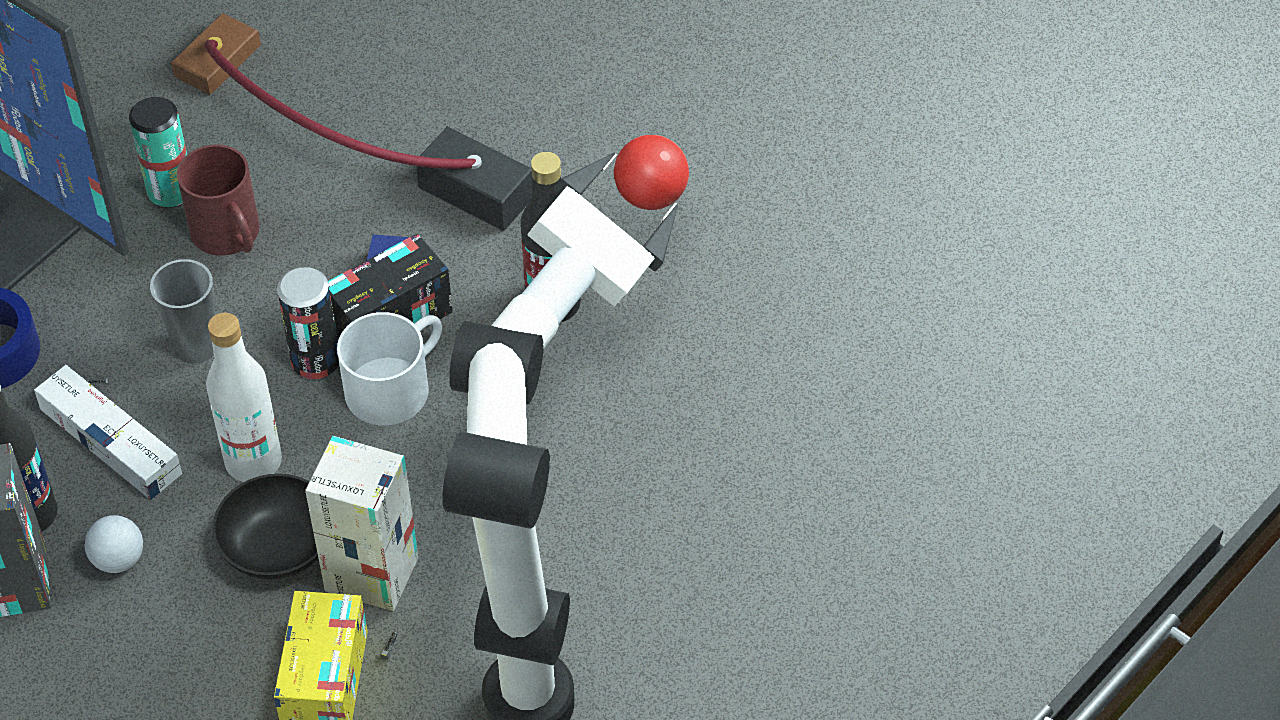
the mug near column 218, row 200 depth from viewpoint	9.2 ft
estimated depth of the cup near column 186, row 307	8.9 ft
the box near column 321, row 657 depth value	8.2 ft
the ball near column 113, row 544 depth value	8.5 ft
